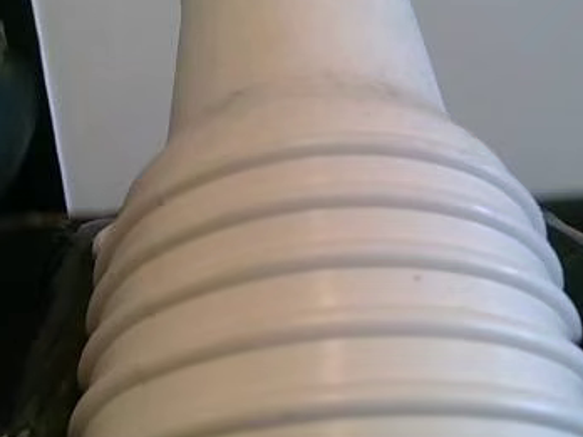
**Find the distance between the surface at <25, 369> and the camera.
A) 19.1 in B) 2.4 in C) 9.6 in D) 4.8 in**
B)

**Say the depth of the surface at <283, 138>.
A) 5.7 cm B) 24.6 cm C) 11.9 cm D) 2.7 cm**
A)

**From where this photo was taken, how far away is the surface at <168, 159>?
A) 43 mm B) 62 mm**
B)

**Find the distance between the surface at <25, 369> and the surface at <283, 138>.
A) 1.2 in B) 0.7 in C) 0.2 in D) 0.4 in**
A)

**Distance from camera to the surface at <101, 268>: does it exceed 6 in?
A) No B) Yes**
A)

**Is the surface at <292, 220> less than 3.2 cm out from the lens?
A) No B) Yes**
A)

